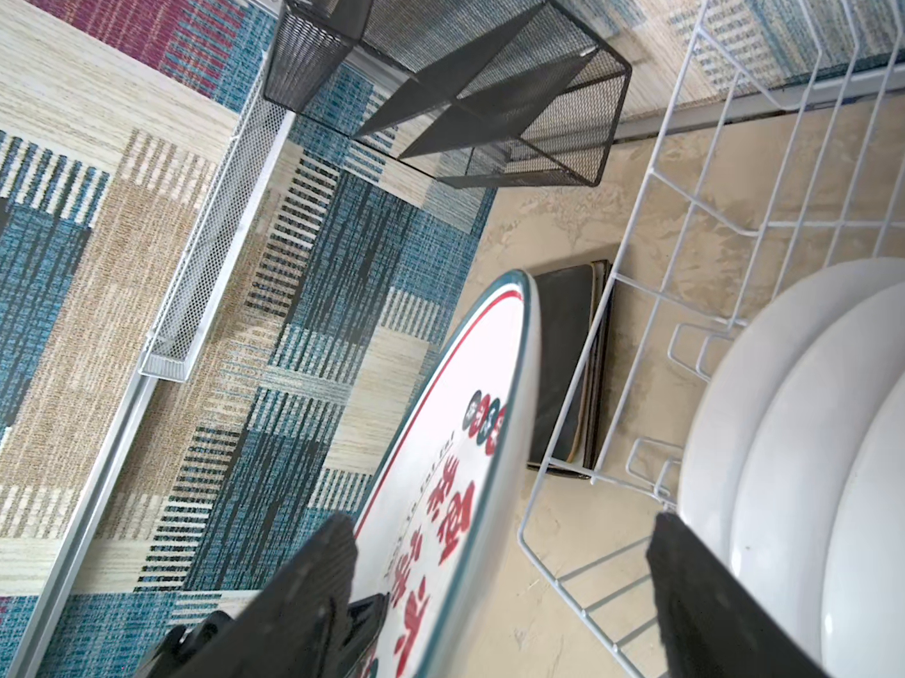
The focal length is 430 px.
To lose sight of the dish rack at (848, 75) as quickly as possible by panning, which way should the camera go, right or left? left
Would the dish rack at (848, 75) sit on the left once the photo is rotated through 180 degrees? yes
